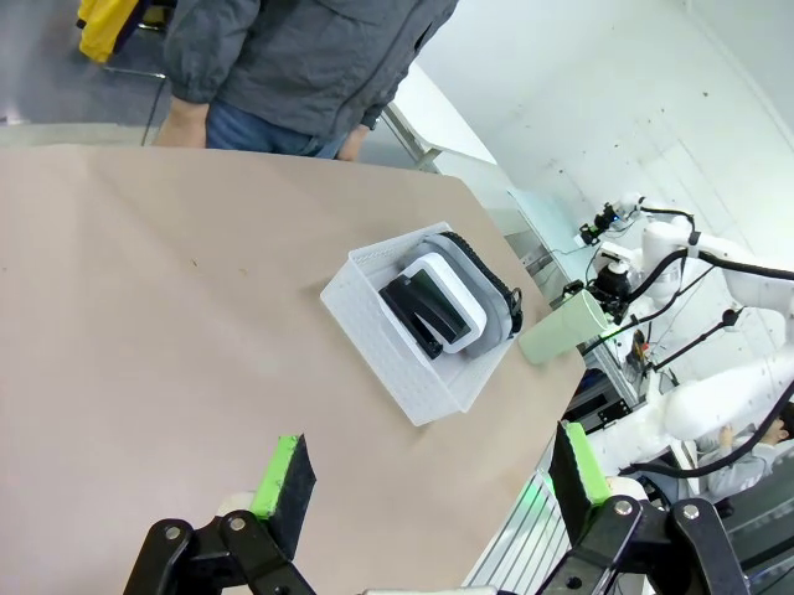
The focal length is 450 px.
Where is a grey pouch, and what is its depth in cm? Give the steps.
Position in the image: (500, 303)
Endpoints: (429, 235), (505, 339)
Size in pixels = √((505 - 429)² + (339 - 235)²) = 129 px
Physical size ≈ 18.5 cm
Distance = focal length · physical size / size in pixels = 450 · 18.5 / 129 = 64.5 cm
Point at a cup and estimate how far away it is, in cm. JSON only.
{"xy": [577, 321], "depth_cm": 74.4}
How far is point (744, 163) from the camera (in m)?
2.555
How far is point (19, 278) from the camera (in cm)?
27.2
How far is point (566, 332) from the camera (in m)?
0.765
